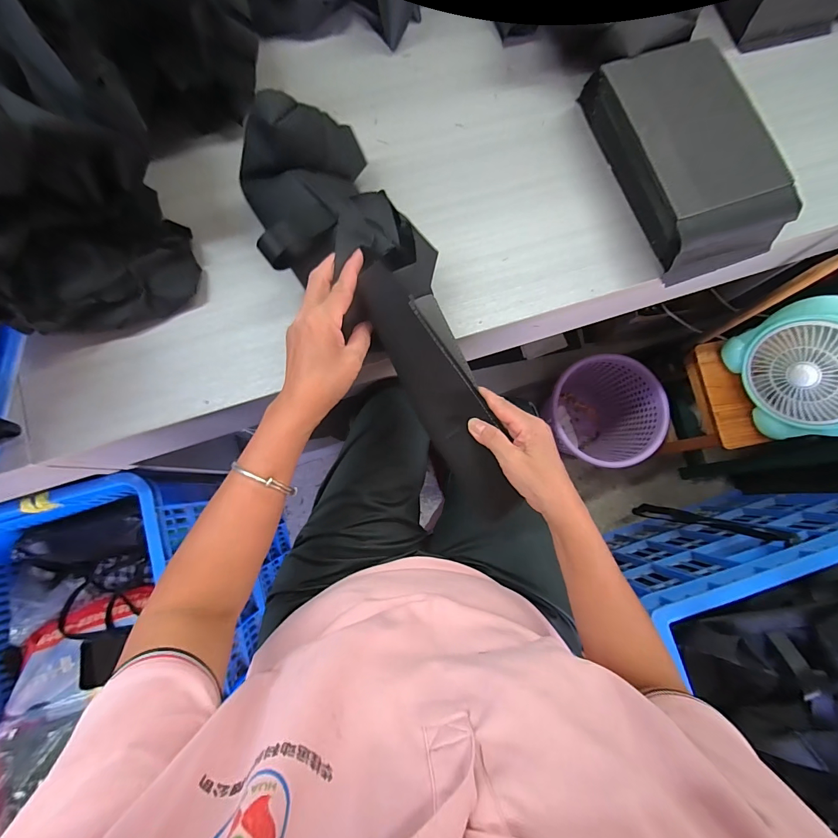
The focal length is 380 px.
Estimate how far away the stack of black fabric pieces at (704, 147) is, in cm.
48.8
